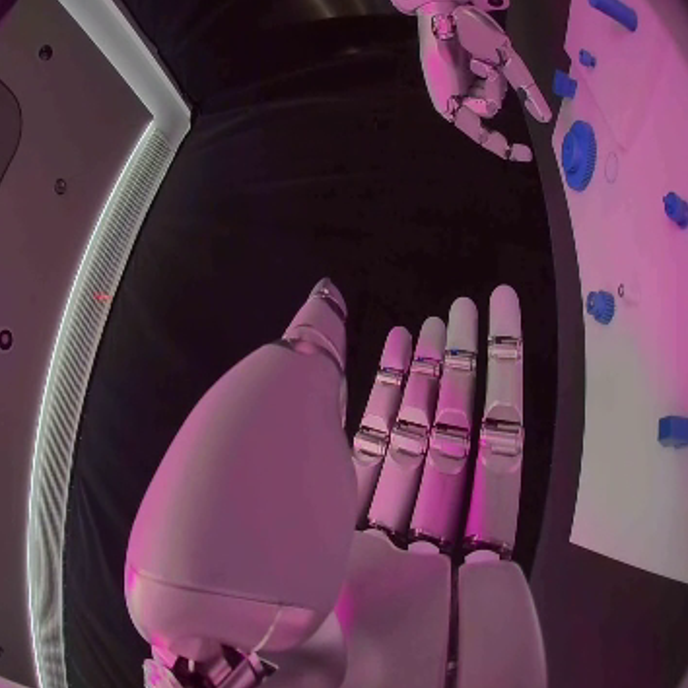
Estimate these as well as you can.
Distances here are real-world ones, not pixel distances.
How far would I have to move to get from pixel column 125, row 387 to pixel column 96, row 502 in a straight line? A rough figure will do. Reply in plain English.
Best guess: 0.40 metres.
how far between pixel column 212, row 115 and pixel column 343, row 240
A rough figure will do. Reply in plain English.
Roughly 1.34 metres.
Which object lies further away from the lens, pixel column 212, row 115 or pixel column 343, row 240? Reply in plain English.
Pixel column 212, row 115 is farther.
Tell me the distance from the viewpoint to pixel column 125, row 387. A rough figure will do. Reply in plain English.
Depth: 0.79 metres.
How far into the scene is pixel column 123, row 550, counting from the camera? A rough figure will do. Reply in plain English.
It's roughly 0.58 metres from the lens.
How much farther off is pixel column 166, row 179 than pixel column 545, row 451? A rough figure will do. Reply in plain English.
Roughly 0.72 metres.
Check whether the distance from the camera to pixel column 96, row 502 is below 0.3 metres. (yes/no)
no
